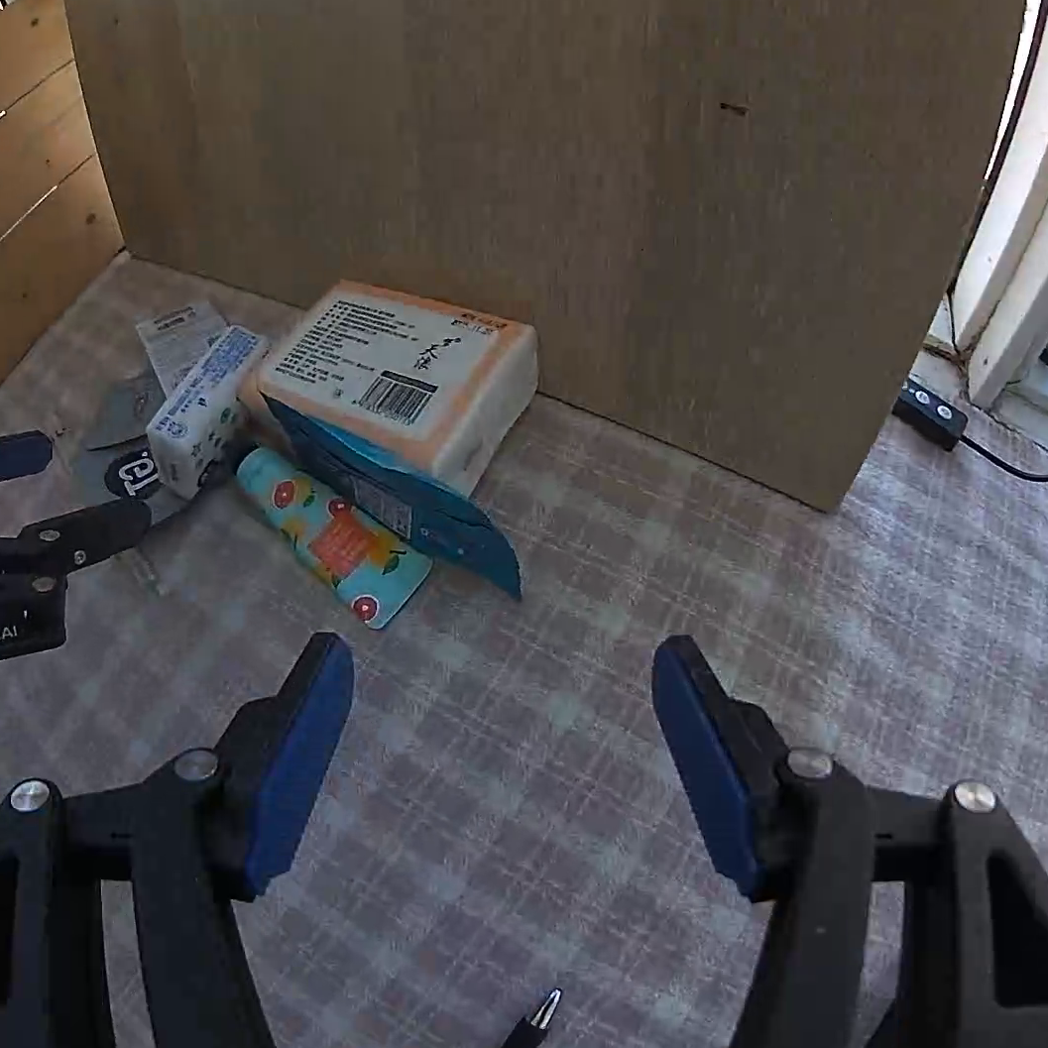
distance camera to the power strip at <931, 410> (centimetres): 24.2
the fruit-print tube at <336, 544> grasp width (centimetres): 3.2
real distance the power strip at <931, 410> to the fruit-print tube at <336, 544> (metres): 0.286
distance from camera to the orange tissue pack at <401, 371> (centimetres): 24.6
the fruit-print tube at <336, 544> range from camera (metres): 0.252
